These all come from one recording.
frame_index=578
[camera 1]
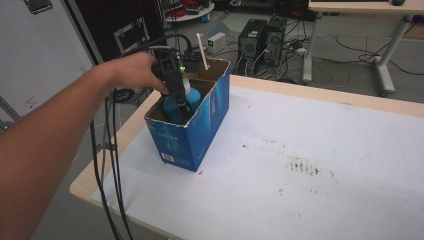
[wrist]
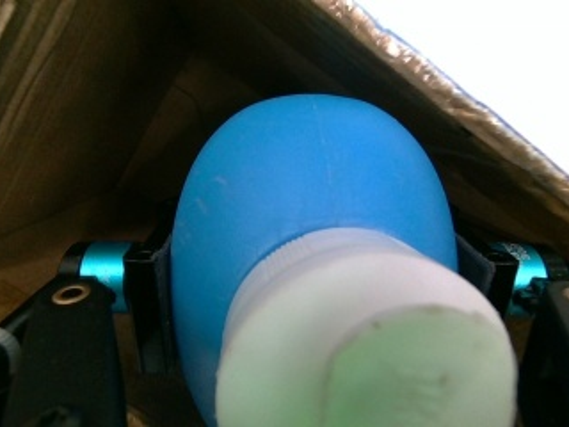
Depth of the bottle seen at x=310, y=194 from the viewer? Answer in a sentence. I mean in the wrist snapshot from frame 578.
From the lens, the bottle seen at x=310, y=194 is about 75 mm away.

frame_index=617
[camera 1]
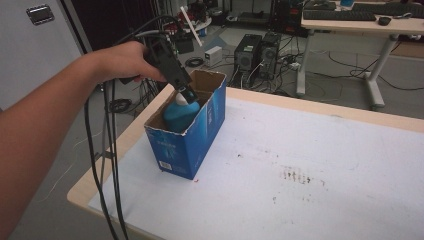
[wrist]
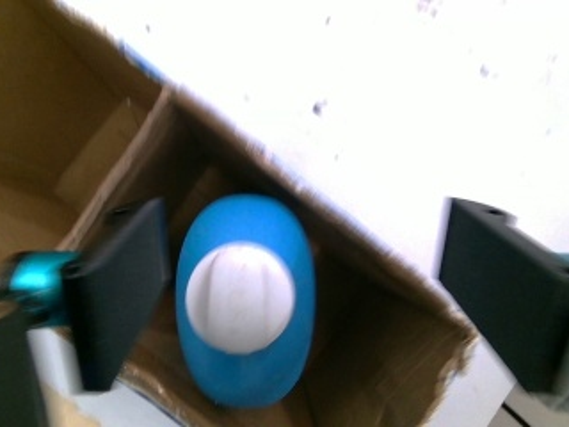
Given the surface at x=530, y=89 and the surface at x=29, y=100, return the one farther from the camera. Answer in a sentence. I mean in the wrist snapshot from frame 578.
Given the surface at x=530, y=89 and the surface at x=29, y=100, the farther one from the lens is the surface at x=530, y=89.

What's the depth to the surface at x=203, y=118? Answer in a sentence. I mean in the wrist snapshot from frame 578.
The z-distance from the camera to the surface at x=203, y=118 is 226 mm.

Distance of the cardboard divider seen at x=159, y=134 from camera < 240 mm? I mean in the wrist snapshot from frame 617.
yes

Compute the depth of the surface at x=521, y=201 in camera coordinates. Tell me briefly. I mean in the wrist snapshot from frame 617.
The depth of the surface at x=521, y=201 is 323 mm.

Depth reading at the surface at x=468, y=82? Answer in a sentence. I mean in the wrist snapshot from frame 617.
The surface at x=468, y=82 has a depth from the camera of 326 mm.

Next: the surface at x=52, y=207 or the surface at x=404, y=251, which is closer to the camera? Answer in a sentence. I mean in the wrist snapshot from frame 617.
Depth-wise, of the surface at x=52, y=207 and the surface at x=404, y=251, the nearer is the surface at x=52, y=207.

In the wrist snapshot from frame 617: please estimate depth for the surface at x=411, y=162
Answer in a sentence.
The camera's distance to the surface at x=411, y=162 comes out to 319 mm.

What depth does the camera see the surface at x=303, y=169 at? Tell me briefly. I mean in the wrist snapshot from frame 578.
The camera depth at the surface at x=303, y=169 is 77 mm.

